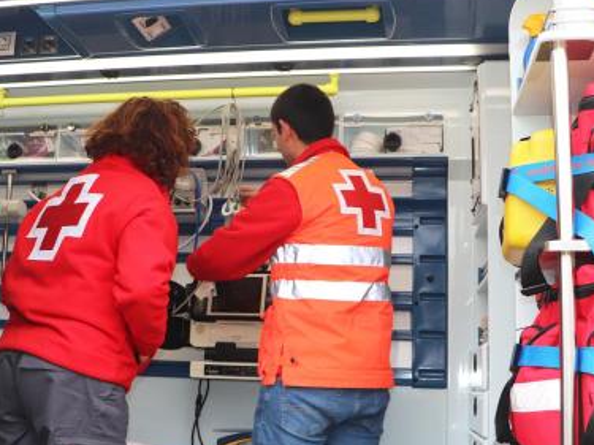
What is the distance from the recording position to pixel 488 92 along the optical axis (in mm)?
4051

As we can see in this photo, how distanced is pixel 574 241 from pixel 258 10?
1.79 m

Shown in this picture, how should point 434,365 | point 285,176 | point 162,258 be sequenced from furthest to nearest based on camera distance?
point 434,365
point 285,176
point 162,258

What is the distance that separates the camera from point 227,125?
4.86 metres

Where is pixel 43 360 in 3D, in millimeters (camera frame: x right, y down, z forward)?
(-847, 461, 2836)

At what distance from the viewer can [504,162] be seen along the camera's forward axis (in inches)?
151

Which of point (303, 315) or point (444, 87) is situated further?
point (444, 87)

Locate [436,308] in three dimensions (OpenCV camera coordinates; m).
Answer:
(0.75, 0.47, 4.78)

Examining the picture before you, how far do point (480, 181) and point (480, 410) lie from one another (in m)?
1.03

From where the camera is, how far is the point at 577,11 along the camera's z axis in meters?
2.28

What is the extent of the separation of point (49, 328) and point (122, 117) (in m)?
0.92

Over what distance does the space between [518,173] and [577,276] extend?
0.38 meters

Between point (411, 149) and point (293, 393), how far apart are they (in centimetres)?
192

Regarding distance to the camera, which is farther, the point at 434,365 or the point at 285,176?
the point at 434,365

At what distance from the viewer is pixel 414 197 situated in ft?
15.9

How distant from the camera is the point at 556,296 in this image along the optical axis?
2378 millimetres

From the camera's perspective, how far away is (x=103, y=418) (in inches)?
112

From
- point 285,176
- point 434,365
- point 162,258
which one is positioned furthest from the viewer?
point 434,365

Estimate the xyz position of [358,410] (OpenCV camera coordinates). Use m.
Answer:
(0.24, 0.74, 3.44)

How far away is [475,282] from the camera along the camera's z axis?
14.8ft

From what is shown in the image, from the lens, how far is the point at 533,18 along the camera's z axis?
2.84 metres

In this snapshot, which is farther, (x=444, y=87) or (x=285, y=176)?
(x=444, y=87)

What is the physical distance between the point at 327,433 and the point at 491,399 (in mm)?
692
